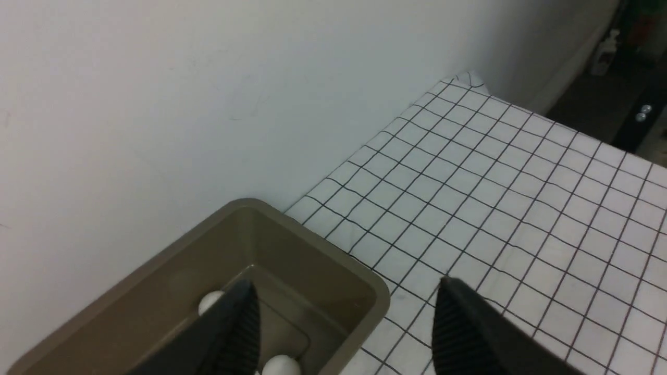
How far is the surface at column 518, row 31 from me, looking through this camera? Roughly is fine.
About 1.08 m
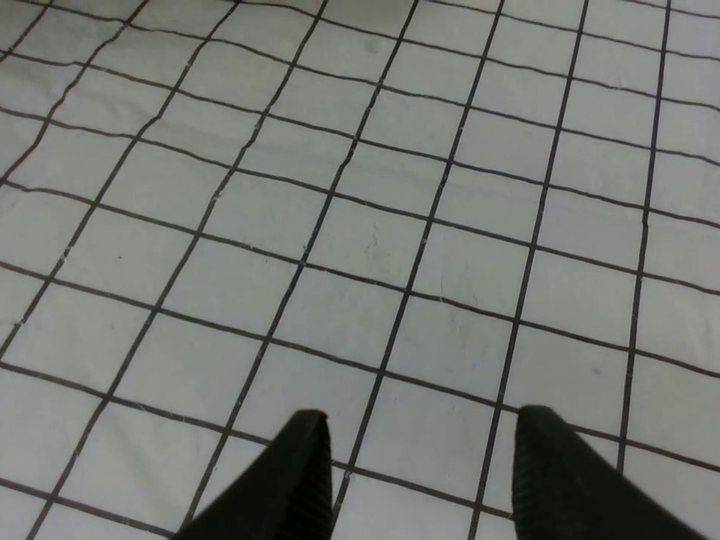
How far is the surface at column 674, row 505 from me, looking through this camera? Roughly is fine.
About 0.25 m
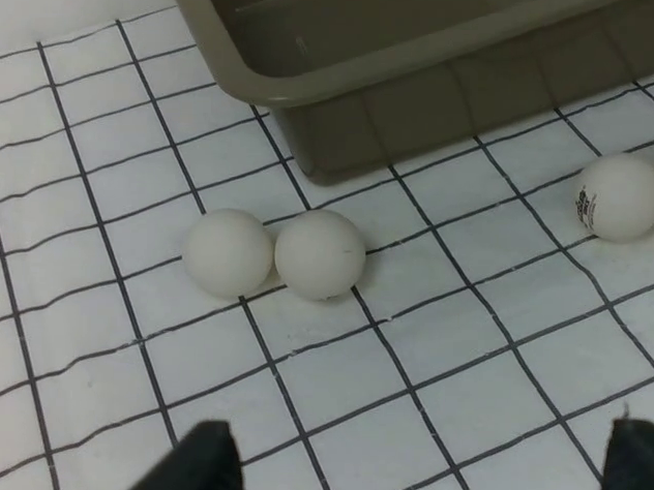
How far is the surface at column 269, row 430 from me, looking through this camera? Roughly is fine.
About 0.39 m
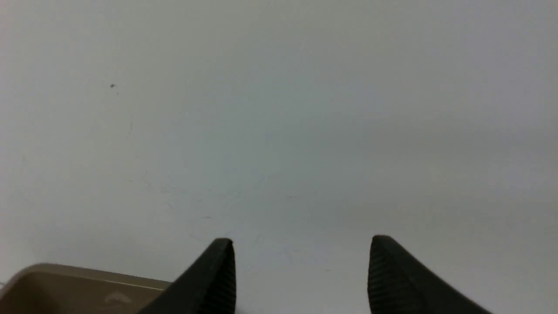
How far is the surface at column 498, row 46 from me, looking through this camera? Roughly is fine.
About 0.25 m
